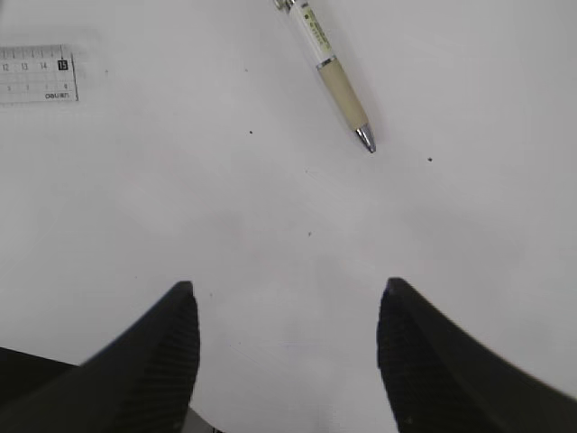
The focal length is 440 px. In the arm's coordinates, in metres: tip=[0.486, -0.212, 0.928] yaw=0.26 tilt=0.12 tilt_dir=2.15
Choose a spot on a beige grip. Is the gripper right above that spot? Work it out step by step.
Beige grip: at (334, 74)
Where the gripper would land: (290, 171)
Error right in the image ≈ 0.021 m
Error up in the image ≈ 0.052 m
Image right, in the arm's axes = (cos(yaw), sin(yaw)) = (cos(0.26), sin(0.26)) = (0.966, 0.257)
Image up, in the arm's axes = (-sin(yaw), cos(yaw)) = (-0.257, 0.966)
Move = error right · image right + error up · image up = 0.021 · (0.966, 0.257) + 0.052 · (-0.257, 0.966) = (0.007, 0.056) m
Target = tip + move = (0.486, -0.212) + (0.007, 0.056) = (0.493, -0.156) m
Distance to move = √(0.007² + 0.056²) = 0.056 m
Lined up (within 0.02 m)? 0.056 ≥ 0.02, so no
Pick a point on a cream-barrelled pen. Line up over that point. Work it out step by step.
Cream-barrelled pen: at (301, 13)
Where the gripper would land: (290, 171)
Error right in the image ≈ 0.004 m
Error up in the image ≈ 0.082 m
Image right, in the arm's axes = (cos(yaw), sin(yaw)) = (cos(0.26), sin(0.26)) = (0.966, 0.257)
Image up, in the arm's axes = (-sin(yaw), cos(yaw)) = (-0.257, 0.966)
Move = error right · image right + error up · image up = 0.004 · (0.966, 0.257) + 0.082 · (-0.257, 0.966) = (-0.017, 0.080) m
Target = tip + move = (0.486, -0.212) + (-0.017, 0.080) = (0.469, -0.132) m
Distance to move = √((-0.017)² + 0.080²) = 0.082 m
Lined up already (within 0.02 m)? 0.082 ≥ 0.02, so no
